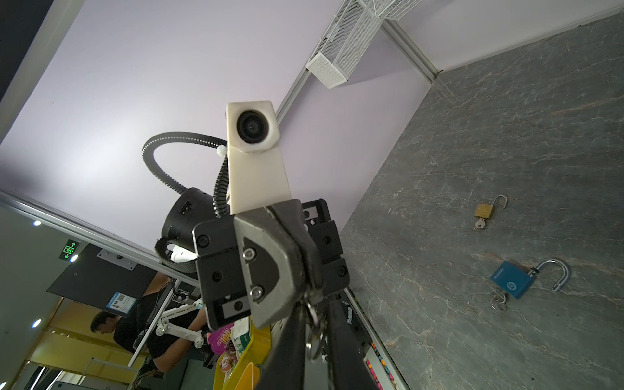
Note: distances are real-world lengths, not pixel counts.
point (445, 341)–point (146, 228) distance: 0.818 metres
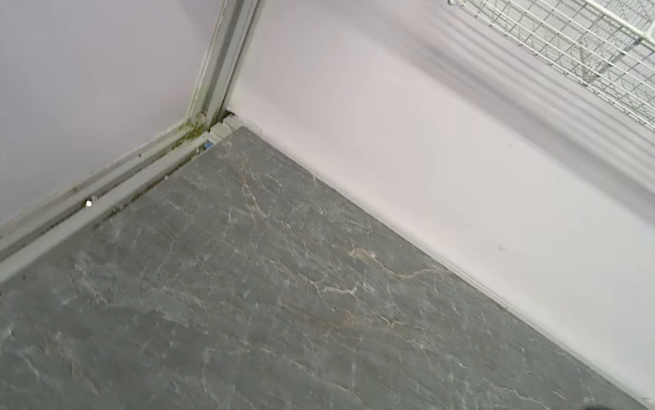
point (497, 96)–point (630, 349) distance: 0.330 metres
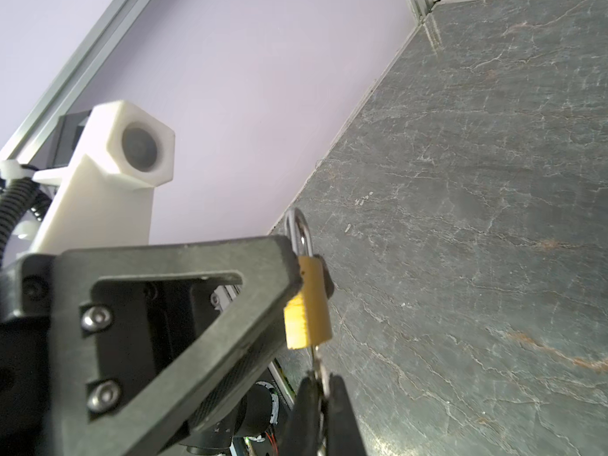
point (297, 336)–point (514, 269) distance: 0.337 metres
